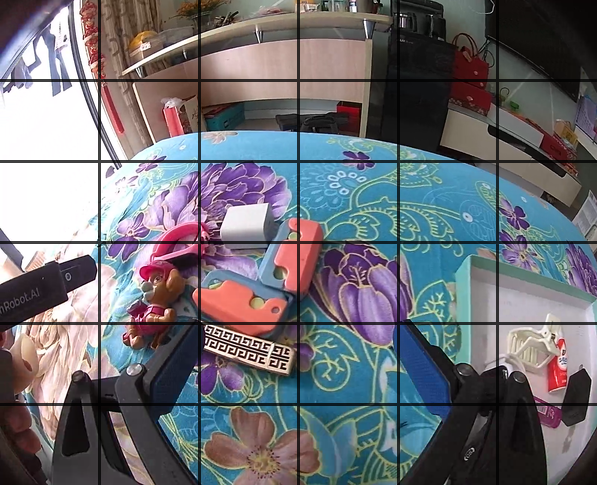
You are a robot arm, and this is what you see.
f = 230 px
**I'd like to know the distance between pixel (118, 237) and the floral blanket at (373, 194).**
Approximately 32.2 centimeters

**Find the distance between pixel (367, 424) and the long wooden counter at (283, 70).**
Approximately 150.3 centimeters

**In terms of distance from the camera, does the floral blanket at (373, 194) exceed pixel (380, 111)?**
No

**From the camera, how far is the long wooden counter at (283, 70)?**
Approximately 101.3 centimeters

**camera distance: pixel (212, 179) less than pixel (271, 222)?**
No

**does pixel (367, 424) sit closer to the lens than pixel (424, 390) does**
No

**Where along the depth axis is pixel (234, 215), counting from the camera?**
Approximately 20.9 centimeters

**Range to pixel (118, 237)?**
Approximately 23.0 centimeters

